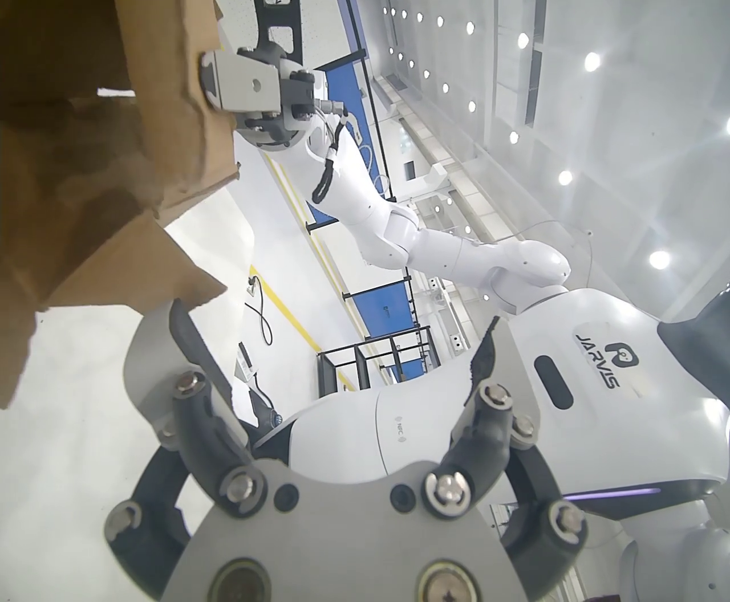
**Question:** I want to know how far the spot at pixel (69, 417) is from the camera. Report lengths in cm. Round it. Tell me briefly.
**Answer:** 21cm, roughly.

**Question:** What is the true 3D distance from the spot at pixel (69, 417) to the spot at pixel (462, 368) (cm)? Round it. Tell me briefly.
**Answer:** Close to 47cm.

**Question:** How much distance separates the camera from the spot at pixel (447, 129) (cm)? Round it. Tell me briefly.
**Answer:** Roughly 560cm.

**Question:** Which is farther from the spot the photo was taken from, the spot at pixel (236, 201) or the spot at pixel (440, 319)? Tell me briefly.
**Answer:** the spot at pixel (440, 319)

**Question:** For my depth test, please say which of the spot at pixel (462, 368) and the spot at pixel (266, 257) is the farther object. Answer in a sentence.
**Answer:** The spot at pixel (266, 257) is farther.

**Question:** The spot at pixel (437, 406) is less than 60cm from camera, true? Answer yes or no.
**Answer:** yes

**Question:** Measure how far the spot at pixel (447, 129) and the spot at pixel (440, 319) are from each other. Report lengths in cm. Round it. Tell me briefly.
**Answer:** Just about 402cm.

